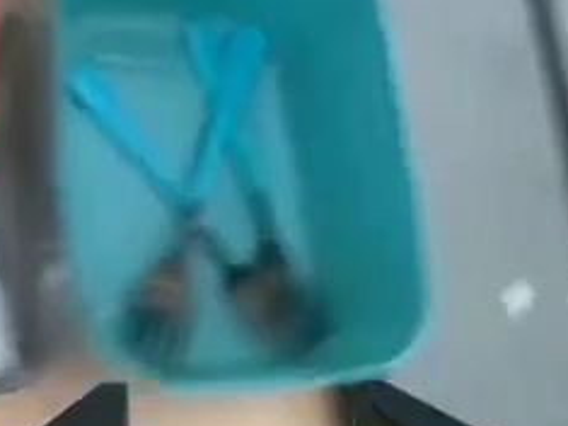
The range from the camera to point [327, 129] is 381 mm.
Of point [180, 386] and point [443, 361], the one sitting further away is point [443, 361].
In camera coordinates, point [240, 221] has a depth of 381 mm.
